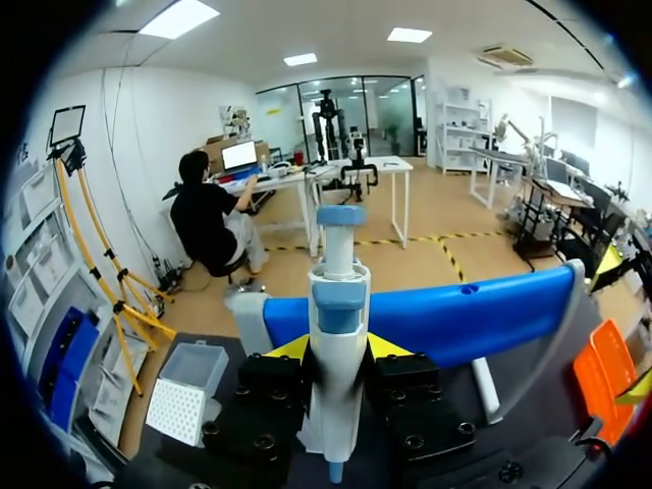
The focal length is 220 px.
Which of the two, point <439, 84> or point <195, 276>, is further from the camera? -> point <439, 84>
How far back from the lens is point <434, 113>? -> approx. 3.4 m
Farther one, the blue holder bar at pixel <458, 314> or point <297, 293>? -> point <297, 293>
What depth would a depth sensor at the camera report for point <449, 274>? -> approx. 1.5 m
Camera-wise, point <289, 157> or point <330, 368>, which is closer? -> point <330, 368>
